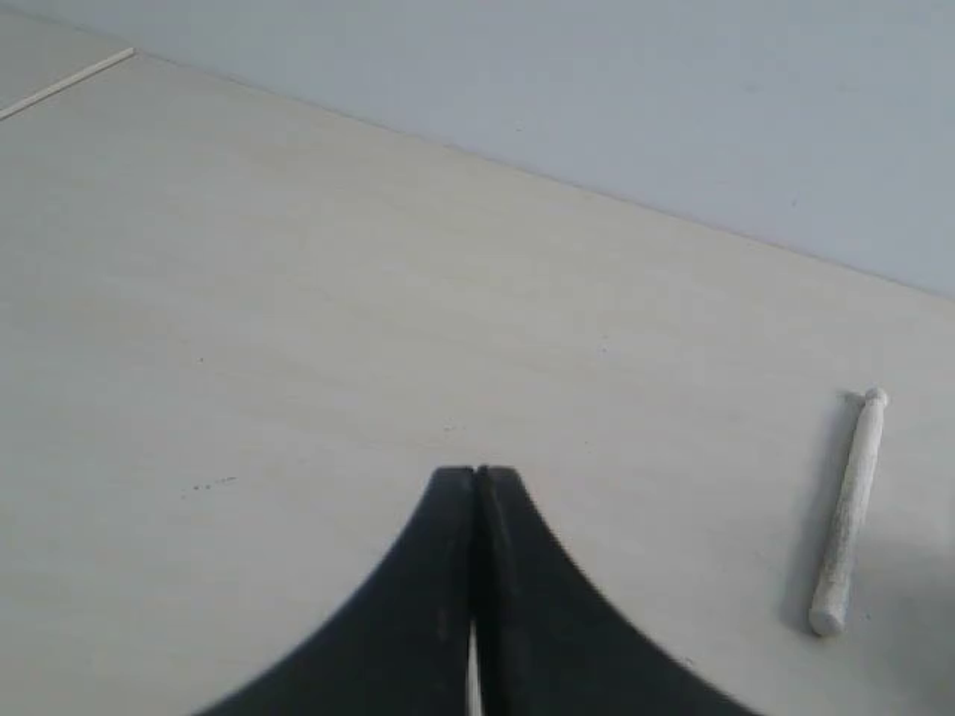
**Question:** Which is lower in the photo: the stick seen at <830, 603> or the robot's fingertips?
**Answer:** The stick seen at <830, 603>

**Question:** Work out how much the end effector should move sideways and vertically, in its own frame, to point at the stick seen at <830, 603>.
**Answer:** Right by 16.2 cm / down by 16.8 cm

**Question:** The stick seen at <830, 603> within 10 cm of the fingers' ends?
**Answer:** No

